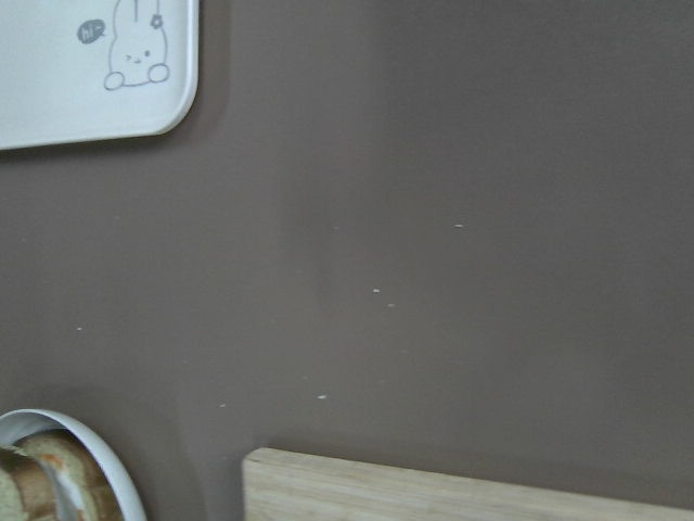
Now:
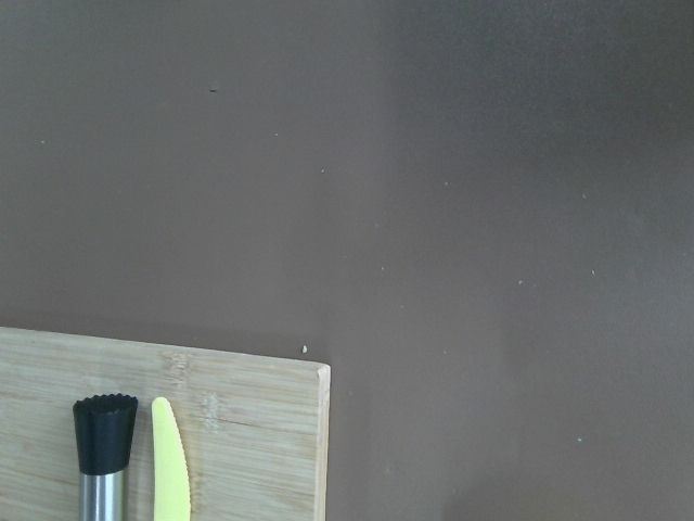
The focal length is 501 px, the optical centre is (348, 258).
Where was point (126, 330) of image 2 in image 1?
[637, 489]
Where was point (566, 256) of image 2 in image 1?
out of view
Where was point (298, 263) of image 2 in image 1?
out of view
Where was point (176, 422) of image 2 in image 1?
out of view
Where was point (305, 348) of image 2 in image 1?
out of view
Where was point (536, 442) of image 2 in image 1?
out of view
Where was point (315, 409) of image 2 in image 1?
out of view
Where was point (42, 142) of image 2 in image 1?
[458, 227]
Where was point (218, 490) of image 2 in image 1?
out of view
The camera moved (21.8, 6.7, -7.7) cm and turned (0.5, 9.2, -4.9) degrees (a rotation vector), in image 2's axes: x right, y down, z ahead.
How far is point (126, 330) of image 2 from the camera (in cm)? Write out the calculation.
Same point in image 1: (637, 489)
Lens distortion: small
Without the rotation = (637, 489) rotated by (-0.5, -9.2, 4.9) degrees = (520, 497)
Shift in x = 520 - 126 = 394 px
Pixels from centre = 520 - 348 = 172 px
Depth = (focal length × move right - pixels from centre × move ahead) / shift = (501 × 21.8 - 172 × (-7.7)) / 394 = (10921.8 - (-1324.4)) / 394 = 12246.2 / 394 = 31.1 cm
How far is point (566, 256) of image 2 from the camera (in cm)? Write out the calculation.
Same point in image 1: out of view, so can't triangulate
Depth by eye ≈ 23.9 cm
